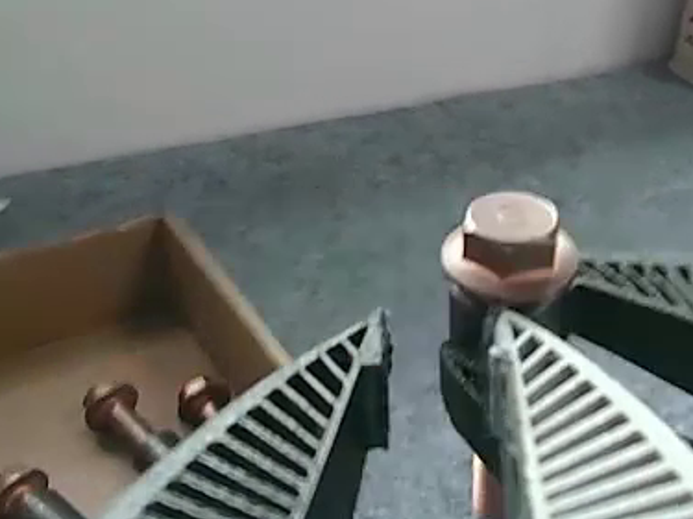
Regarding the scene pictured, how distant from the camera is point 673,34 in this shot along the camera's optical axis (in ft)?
2.069

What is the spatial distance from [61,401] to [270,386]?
0.246m

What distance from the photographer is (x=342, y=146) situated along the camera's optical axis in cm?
51.6

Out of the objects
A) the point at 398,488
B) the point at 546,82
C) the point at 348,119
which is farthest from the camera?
the point at 546,82

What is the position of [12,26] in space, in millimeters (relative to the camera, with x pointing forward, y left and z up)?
(427, 166, 116)

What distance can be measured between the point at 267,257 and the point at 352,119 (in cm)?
16.2

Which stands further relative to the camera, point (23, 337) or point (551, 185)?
point (551, 185)

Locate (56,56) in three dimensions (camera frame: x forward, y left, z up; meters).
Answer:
(0.445, 0.151, 0.106)

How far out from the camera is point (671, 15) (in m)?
0.619

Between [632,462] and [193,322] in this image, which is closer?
[632,462]

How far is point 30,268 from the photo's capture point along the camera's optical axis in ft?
1.121

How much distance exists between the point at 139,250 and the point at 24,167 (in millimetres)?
154

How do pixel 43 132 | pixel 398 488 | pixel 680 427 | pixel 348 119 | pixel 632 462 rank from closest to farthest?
1. pixel 632 462
2. pixel 398 488
3. pixel 680 427
4. pixel 43 132
5. pixel 348 119

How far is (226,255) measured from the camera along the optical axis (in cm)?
42.0

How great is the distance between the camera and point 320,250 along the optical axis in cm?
42.6

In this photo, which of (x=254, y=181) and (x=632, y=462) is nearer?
(x=632, y=462)

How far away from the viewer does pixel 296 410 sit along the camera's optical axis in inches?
4.48

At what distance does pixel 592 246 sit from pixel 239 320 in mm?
220

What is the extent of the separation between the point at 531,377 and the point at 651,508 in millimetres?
28

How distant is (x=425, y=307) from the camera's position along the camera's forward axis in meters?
0.393

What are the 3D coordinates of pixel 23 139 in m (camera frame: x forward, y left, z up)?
(0.466, 0.174, 0.065)

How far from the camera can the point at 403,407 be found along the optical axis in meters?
0.341

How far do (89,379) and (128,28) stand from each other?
200 mm
